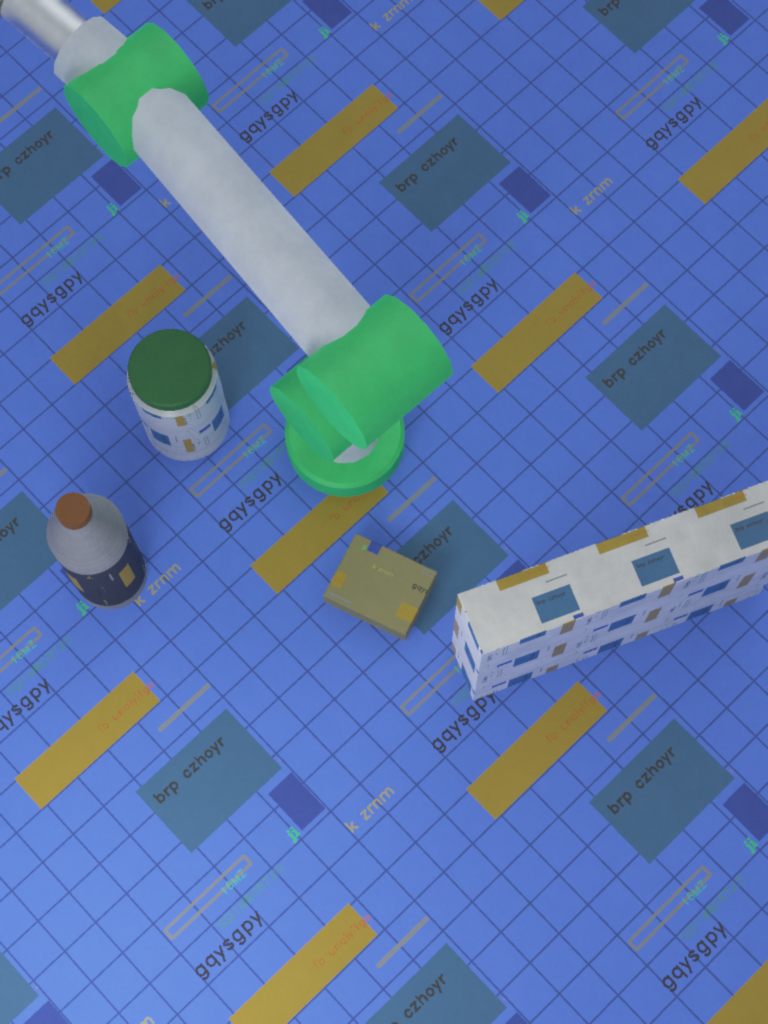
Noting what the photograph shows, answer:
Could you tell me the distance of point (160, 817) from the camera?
1.691 m

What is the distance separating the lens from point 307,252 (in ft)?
5.025

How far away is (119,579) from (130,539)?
1.73 inches

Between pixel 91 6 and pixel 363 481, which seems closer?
pixel 363 481

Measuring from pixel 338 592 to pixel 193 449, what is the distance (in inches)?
7.88

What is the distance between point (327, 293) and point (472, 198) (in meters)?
0.415

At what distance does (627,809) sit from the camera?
168.9 cm

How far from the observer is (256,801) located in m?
1.694

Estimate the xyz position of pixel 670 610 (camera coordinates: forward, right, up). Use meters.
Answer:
(1.657, 0.262, -0.090)

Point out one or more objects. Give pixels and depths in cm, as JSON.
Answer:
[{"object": "bottle", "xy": [96, 550], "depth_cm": 159.2}, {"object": "box", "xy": [612, 592], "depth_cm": 154.3}]

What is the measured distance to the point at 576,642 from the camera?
163.4cm

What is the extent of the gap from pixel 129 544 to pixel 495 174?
0.567 metres

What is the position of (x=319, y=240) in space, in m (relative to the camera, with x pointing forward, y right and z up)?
(1.861, -0.066, 0.279)

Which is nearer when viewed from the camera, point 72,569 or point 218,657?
point 72,569

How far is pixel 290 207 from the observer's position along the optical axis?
1873 millimetres

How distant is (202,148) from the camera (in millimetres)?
1576

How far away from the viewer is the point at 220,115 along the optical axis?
1.905 meters

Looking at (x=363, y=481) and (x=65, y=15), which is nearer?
(x=65, y=15)
